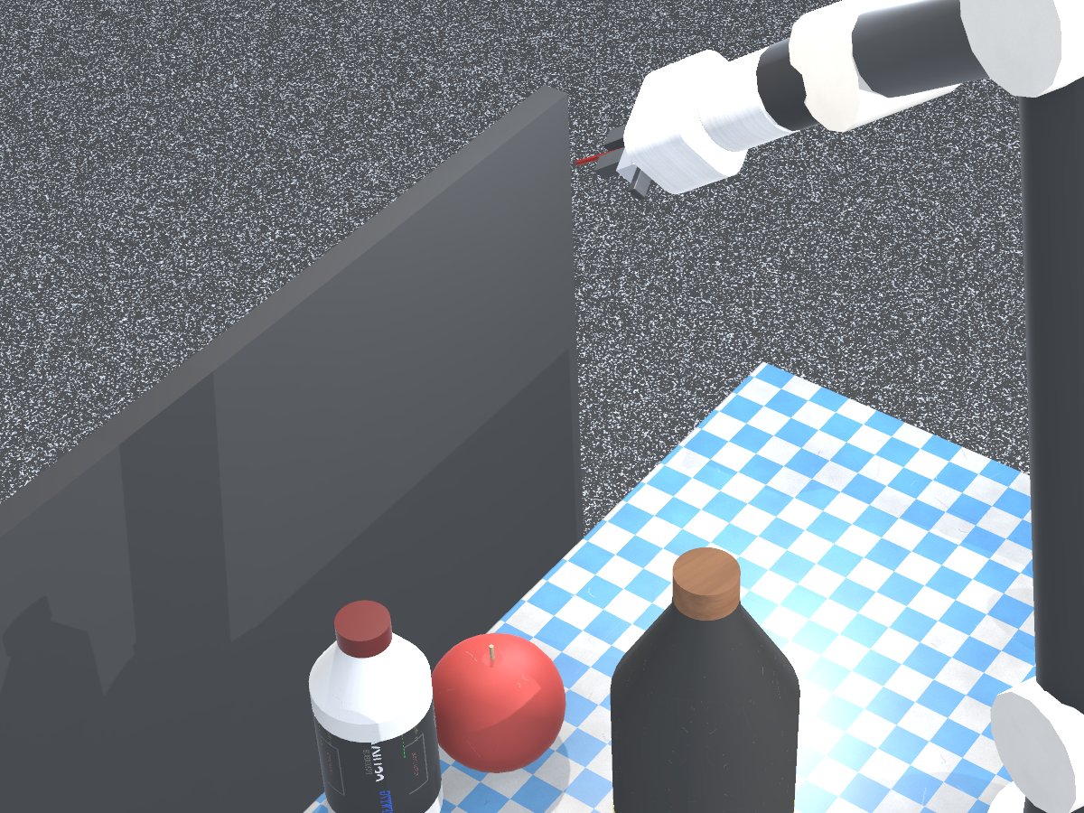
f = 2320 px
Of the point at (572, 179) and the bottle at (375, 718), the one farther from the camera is the point at (572, 179).
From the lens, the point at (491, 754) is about 1.30 meters away.
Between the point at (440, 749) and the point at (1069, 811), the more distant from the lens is the point at (440, 749).
